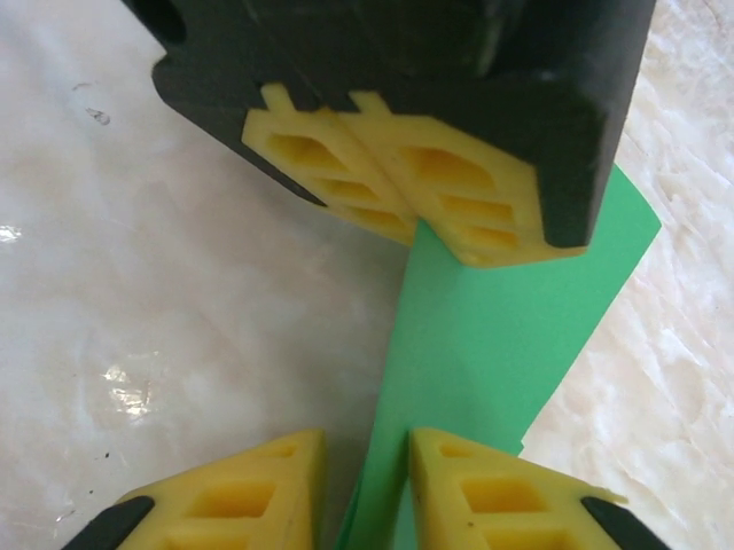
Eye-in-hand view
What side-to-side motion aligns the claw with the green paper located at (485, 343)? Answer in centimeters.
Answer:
2.9 cm to the right
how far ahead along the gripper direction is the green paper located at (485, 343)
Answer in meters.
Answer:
0.027 m
